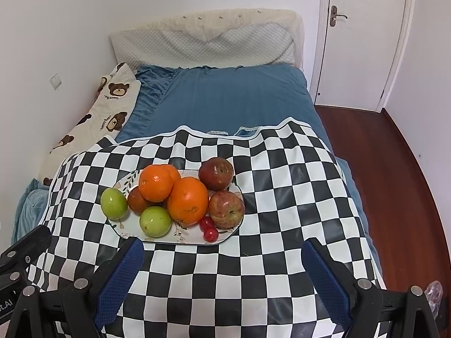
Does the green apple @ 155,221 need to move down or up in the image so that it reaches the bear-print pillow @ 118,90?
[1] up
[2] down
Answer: 1
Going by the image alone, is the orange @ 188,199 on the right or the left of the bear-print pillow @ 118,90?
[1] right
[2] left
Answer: 1
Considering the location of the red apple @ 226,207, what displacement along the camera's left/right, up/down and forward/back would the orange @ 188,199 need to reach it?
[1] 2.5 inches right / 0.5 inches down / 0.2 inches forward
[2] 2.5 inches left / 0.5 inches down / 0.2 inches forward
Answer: 1
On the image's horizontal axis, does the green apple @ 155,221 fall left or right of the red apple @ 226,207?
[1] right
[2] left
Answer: 2
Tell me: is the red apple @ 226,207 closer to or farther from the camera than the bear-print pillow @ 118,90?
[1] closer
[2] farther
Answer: 1
